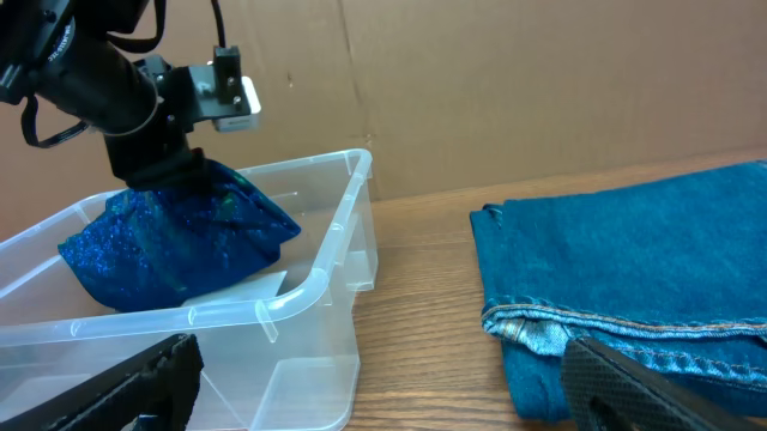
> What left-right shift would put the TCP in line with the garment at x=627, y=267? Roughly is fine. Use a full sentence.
Compared with the fingertips, the garment at x=627, y=267 sits off to the side by 20 cm to the right.
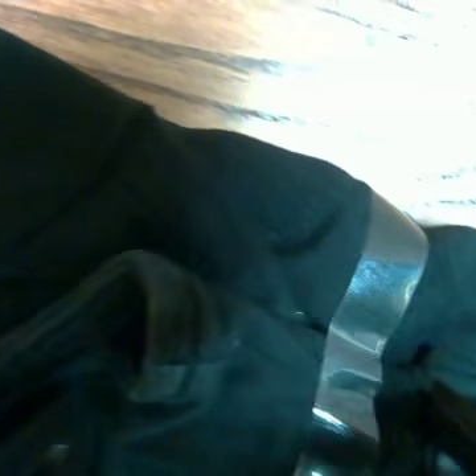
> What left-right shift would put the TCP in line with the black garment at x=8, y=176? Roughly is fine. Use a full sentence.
Compared with the fingertips, the black garment at x=8, y=176 sits off to the side by 5 cm to the left.
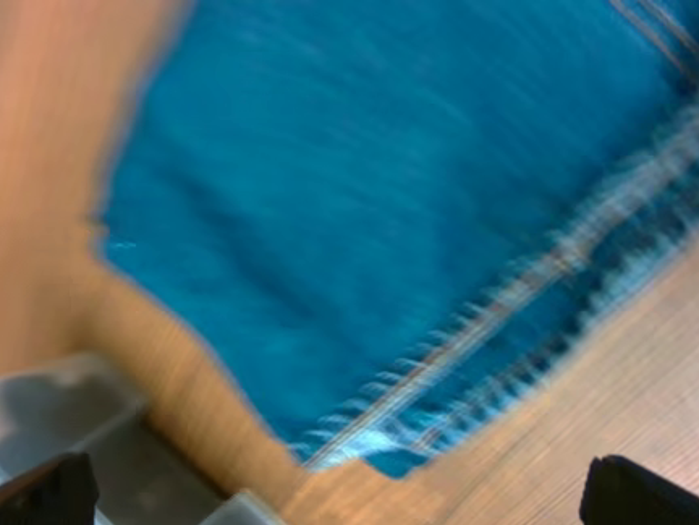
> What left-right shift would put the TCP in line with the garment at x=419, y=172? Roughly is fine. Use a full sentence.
Compared with the fingertips, the garment at x=419, y=172 sits off to the side by 4 cm to the right.
